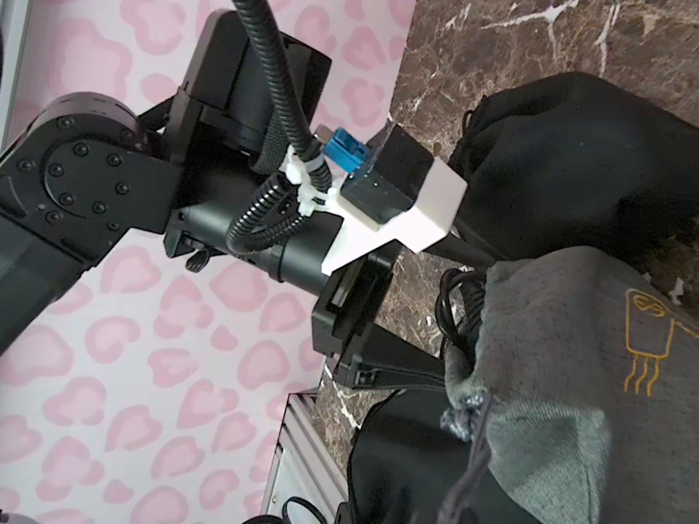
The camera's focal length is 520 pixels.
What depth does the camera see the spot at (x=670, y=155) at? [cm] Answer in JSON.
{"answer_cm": 26.4}
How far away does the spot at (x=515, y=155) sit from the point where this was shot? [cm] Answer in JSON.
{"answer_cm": 33.0}
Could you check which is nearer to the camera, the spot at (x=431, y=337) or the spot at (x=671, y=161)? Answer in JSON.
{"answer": "spot at (x=671, y=161)"}
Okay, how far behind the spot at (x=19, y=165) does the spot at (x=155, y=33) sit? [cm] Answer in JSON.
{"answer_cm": 35.9}
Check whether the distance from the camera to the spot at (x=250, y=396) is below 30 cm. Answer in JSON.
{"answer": false}
